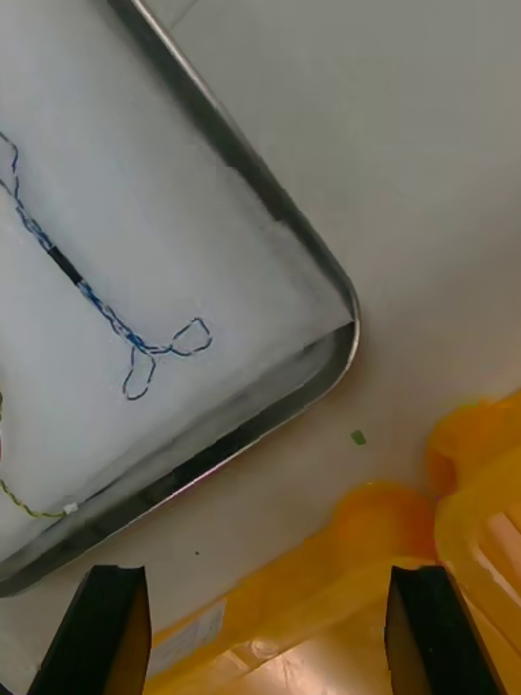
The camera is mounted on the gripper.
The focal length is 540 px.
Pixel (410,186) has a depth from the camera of 22.0 centimeters.
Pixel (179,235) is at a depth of 23.6 centimeters.
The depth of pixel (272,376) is 24.0 centimeters.
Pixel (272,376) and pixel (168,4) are 16.0 centimeters apart.
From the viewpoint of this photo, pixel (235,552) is 29.0 centimeters away.
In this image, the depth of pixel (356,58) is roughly 20.8 centimeters.
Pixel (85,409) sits 26.8 centimeters from the camera.
